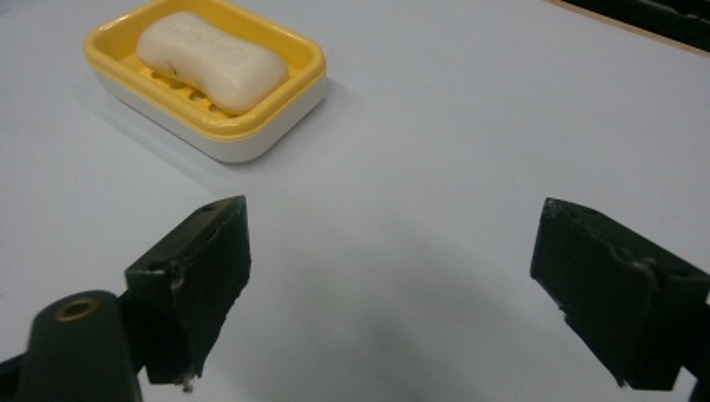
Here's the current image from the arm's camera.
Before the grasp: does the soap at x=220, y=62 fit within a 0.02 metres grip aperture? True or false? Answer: False.
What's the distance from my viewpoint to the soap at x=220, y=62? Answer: It's 0.205 metres away.
